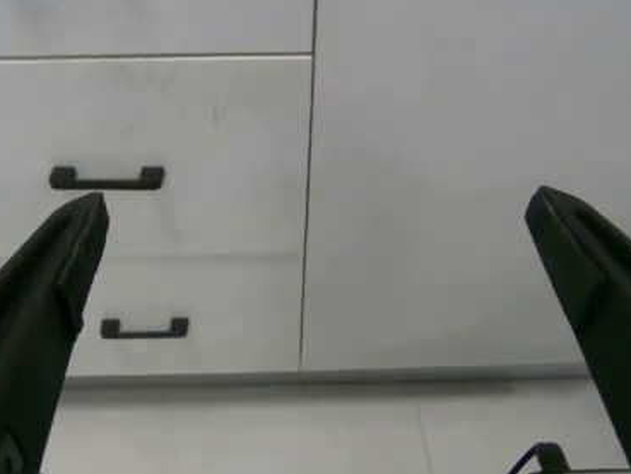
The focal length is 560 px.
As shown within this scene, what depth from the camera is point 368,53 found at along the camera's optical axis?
18.31 inches

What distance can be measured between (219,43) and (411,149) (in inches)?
7.88

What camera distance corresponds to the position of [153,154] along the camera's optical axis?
50.8 cm

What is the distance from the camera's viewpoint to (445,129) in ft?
1.700

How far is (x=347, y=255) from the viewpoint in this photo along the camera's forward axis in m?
0.611

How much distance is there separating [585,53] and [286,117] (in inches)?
10.18

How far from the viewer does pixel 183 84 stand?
46.7cm

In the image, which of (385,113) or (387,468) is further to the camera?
(387,468)

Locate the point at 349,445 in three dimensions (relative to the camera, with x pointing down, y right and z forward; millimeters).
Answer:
(290, 46, 774)

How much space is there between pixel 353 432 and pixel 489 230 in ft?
1.185

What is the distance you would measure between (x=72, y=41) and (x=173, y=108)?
9.5 centimetres

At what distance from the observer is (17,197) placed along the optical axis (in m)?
0.527

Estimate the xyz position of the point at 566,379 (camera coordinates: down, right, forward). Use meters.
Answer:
(0.216, 0.381, 0.867)

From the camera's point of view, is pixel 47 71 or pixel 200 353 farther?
pixel 200 353

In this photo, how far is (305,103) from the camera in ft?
1.605

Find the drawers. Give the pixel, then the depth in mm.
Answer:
[106, 132], 489 mm

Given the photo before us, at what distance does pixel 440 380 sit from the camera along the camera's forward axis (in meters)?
0.851
